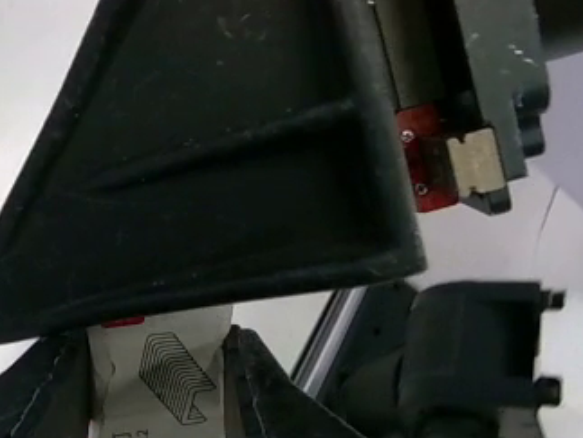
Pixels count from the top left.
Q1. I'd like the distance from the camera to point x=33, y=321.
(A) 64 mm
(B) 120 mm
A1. (B)

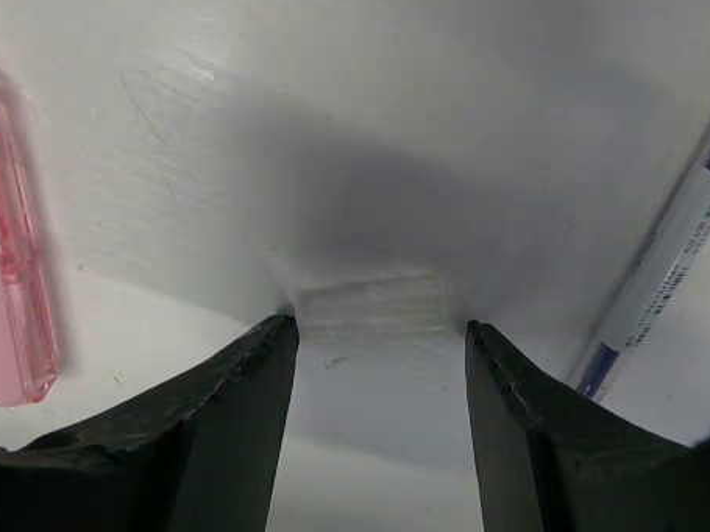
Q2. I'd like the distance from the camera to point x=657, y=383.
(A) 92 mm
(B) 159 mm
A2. (B)

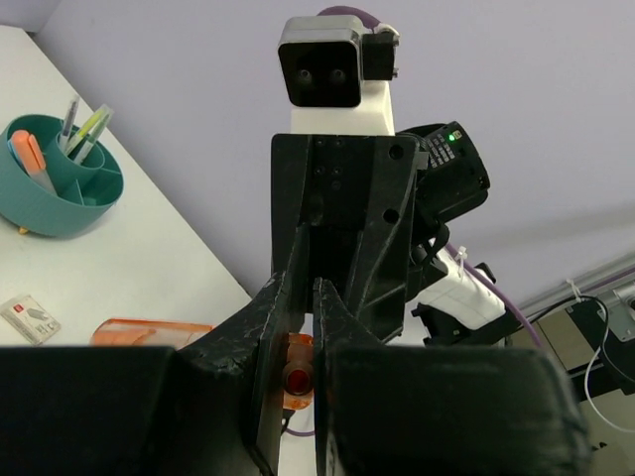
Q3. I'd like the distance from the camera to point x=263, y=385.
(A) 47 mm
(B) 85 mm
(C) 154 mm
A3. (B)

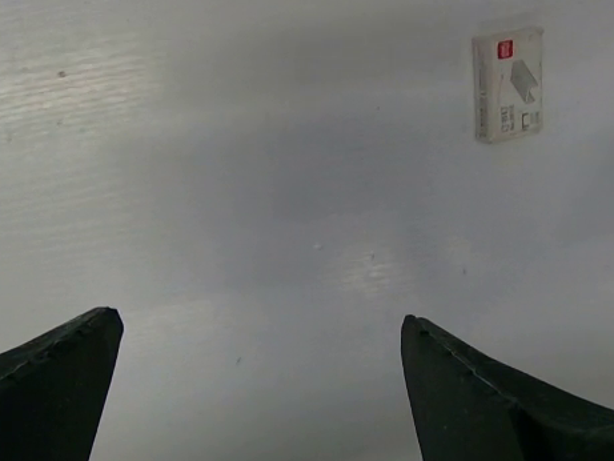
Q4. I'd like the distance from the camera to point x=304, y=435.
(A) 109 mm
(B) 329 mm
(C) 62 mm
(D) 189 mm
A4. (B)

